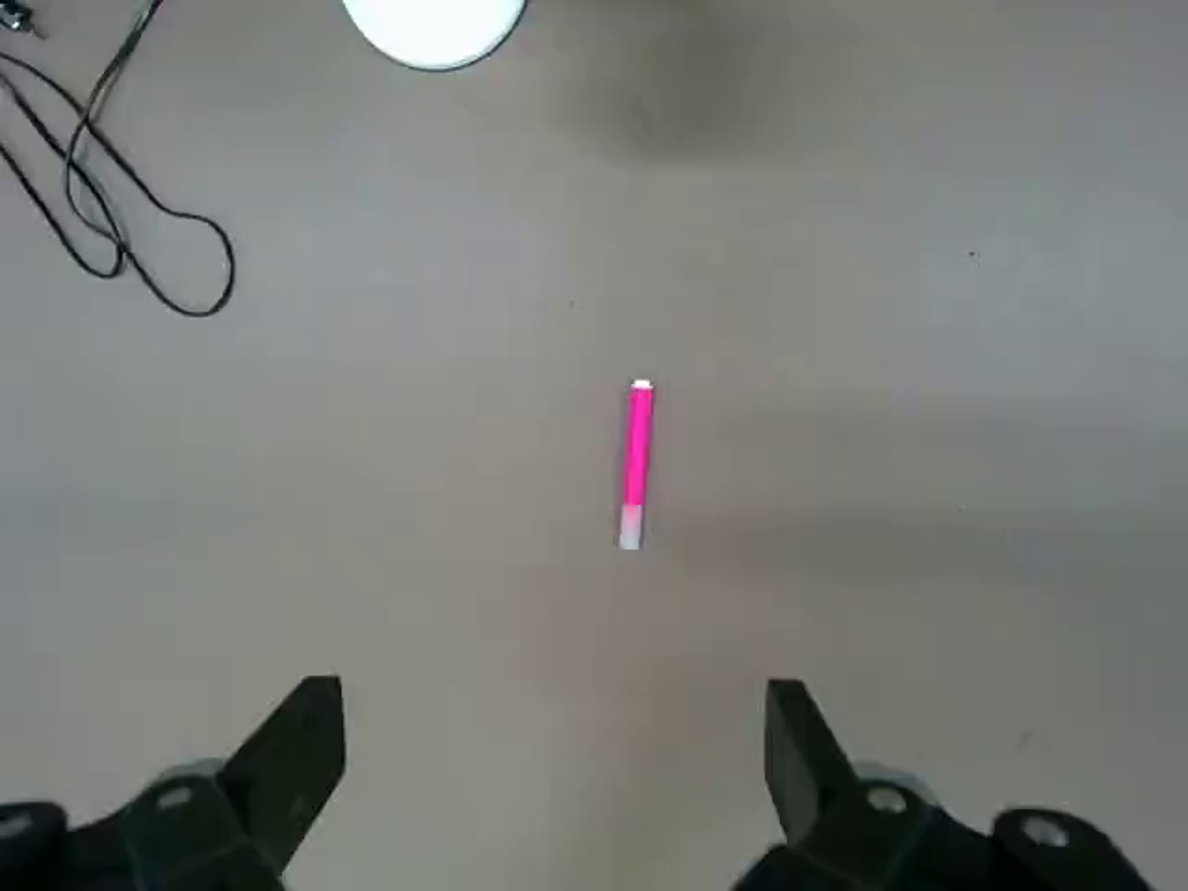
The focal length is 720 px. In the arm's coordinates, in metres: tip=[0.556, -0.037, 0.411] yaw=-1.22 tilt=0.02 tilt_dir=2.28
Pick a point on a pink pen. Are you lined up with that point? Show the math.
Pink pen: at (637, 450)
Going straight down, the gripper lands at: (607, 448)
Error right in the image ≈ 0.023 m
Error up in the image ≈ 0.000 m
Image right, in the arm's axes = (cos(yaw), sin(yaw)) = (cos(-1.22), sin(-1.22)) = (0.344, -0.939)
Image up, in the arm's axes = (-sin(yaw), cos(yaw)) = (0.939, 0.344)
Move = error right × image right + error up × image up = 0.023 × (0.344, -0.939) + 0.000 × (0.939, 0.344) = (0.008, -0.022) m
Target = tip + move = (0.556, -0.037) + (0.008, -0.022) = (0.564, -0.059) m
Length of the move = √(0.008² + (-0.022)²) = 0.023 m
Lined up (within 0.02 m)? 0.023 ≥ 0.02, so no
